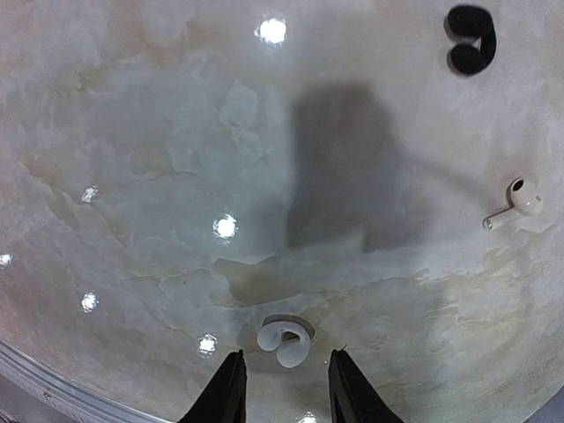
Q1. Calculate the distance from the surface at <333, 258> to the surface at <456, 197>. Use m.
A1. 0.061

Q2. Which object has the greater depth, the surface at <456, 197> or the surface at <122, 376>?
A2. surface at <122, 376>

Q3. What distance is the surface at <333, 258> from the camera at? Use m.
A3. 0.130

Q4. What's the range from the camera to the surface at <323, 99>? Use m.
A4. 0.104

